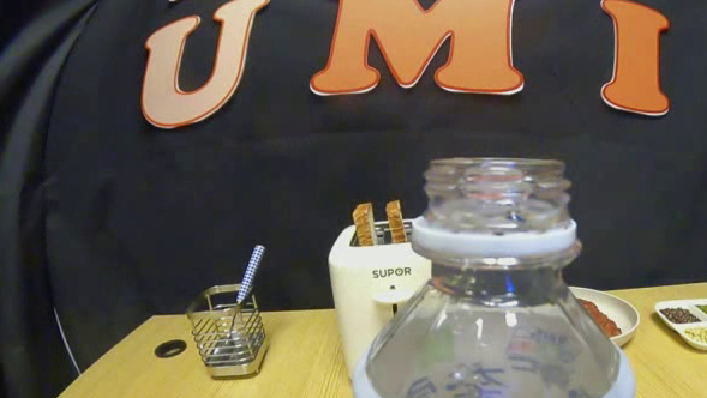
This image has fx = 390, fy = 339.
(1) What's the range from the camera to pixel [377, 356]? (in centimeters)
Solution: Around 8.1 cm.
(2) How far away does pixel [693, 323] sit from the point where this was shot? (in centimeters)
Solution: Around 34.9 cm.
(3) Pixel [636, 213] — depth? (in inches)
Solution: Around 23.3 in.
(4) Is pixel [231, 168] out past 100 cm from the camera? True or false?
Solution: False.
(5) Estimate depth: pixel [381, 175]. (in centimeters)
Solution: Around 62.9 cm.
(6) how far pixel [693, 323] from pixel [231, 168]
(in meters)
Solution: Around 0.767 m.
